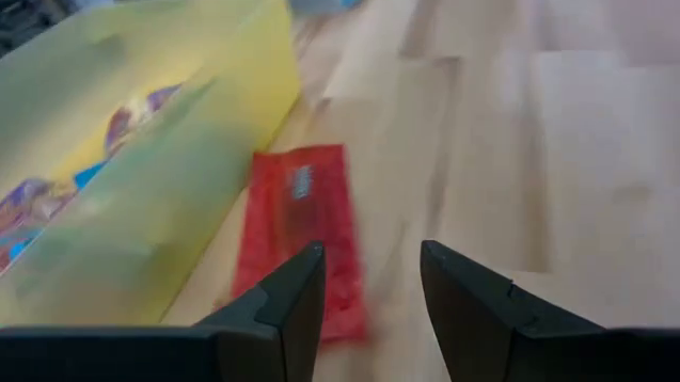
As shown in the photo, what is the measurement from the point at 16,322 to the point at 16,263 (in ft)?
0.058

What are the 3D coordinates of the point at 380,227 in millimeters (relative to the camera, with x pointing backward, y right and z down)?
(-155, 18, 16)

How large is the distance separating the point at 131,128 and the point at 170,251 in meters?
0.132

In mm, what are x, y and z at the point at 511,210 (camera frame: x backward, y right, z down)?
(-146, 73, 8)

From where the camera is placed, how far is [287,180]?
0.179 m

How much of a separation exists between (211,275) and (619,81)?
0.756ft

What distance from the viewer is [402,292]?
133mm

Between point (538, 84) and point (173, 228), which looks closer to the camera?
point (173, 228)

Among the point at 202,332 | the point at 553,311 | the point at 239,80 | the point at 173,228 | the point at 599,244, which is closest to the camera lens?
the point at 202,332

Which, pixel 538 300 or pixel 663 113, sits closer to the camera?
pixel 538 300

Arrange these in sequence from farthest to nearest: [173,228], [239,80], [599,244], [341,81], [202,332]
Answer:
[341,81] > [239,80] > [173,228] > [599,244] > [202,332]

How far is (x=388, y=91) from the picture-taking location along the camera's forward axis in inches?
8.77

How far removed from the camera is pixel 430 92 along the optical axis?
212 millimetres

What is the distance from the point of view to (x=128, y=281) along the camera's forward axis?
0.426ft

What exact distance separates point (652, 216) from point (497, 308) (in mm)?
113

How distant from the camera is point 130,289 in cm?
13.1

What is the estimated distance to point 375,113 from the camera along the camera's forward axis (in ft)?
0.687

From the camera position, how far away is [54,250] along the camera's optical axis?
10.3 cm

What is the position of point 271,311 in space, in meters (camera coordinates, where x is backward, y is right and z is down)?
(-0.063, -0.013, 0.022)

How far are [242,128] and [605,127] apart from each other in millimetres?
181

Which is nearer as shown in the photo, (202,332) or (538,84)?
(202,332)

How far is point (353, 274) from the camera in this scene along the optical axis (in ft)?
0.454

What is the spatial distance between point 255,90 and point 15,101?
18.4cm
